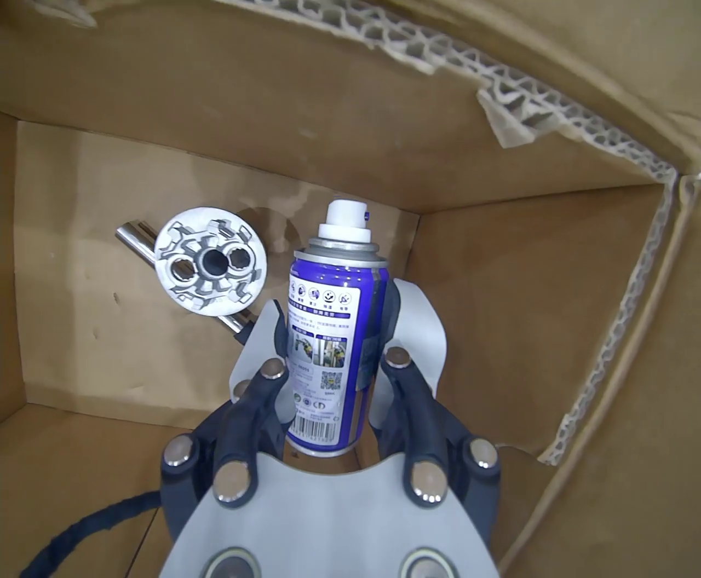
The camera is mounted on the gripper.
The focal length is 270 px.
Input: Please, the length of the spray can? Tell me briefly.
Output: Approximately 11.1 cm.
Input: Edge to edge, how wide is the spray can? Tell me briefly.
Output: 3.7 cm wide.
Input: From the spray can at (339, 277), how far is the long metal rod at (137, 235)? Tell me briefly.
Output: Roughly 14.8 cm.
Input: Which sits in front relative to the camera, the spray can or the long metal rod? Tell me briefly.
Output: I'd say the spray can.
